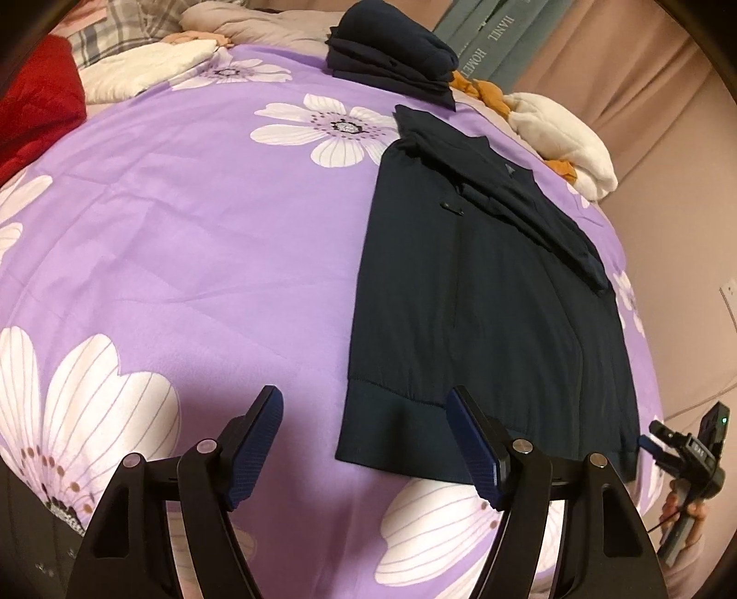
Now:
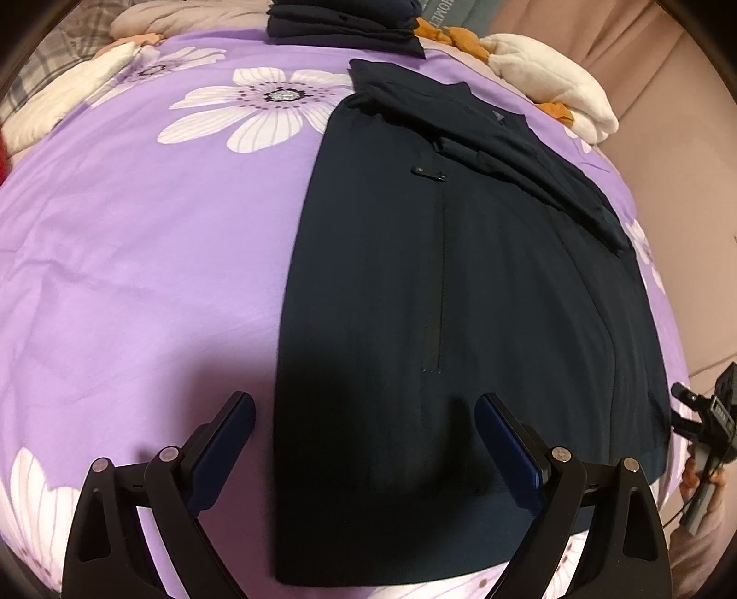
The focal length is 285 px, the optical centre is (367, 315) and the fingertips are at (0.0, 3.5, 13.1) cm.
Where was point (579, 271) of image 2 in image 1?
[559, 297]
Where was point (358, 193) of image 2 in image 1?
[405, 213]
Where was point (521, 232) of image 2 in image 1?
[515, 261]
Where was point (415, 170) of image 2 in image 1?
[443, 204]
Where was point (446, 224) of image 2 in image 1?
[461, 245]
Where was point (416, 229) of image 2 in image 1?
[441, 244]
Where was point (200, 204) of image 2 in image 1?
[297, 195]
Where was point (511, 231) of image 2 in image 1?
[507, 258]
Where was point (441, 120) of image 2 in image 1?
[464, 169]
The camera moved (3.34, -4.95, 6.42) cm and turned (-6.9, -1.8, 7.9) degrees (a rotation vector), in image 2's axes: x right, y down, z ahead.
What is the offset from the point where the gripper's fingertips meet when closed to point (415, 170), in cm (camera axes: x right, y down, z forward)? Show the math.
Same point in image 1: (443, 204)
Lens distortion: too large to triangulate
Estimated depth ≈ 19.9 cm
Right of the camera ≈ 3.7 cm
Down from the camera ≈ -11.3 cm
From the fingertips = (right, down, depth) - fingertips = (3.7, -11.3, 19.9) - (0.0, 3.5, 13.1) = (3.7, -14.8, 6.8) cm
Would the fingertips close on that exact spot? no
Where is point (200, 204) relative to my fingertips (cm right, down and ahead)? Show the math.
Same point in image 1: (297, 195)
Lens distortion: too large to triangulate
Estimated depth ≈ 13.9 cm
Right of the camera ≈ -10.0 cm
Down from the camera ≈ -6.6 cm
From the fingertips = (right, down, depth) - fingertips = (-10.0, -6.6, 13.9) - (0.0, 3.5, 13.1) = (-10.0, -10.1, 0.8) cm
Would the fingertips close on that exact spot? no
